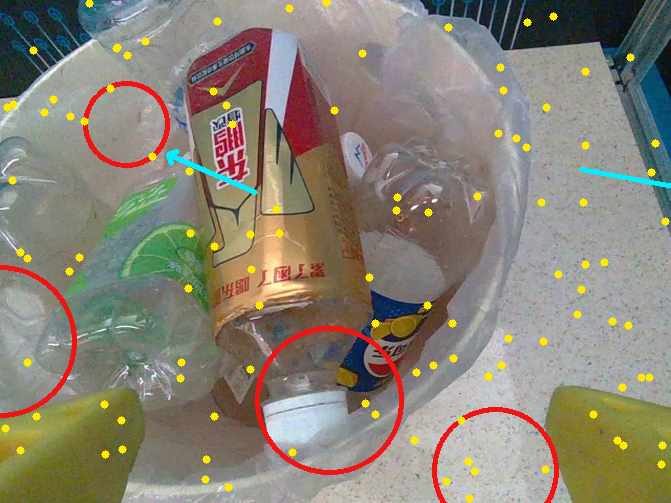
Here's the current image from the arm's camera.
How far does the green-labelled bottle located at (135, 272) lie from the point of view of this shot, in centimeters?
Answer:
16.3 cm
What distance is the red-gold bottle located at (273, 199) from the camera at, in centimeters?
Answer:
14.9 cm
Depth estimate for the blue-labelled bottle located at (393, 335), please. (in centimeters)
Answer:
22.4 cm
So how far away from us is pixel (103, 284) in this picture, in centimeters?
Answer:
15.5 cm
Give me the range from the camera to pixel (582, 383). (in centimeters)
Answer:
39.5 cm
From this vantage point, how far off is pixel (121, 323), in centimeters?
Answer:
15.8 cm
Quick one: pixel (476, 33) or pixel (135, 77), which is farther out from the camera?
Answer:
pixel (135, 77)
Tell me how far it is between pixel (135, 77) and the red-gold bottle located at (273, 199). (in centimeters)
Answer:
16.9 cm
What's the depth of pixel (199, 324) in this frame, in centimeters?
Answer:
16.5 cm
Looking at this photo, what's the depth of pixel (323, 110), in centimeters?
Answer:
18.8 cm
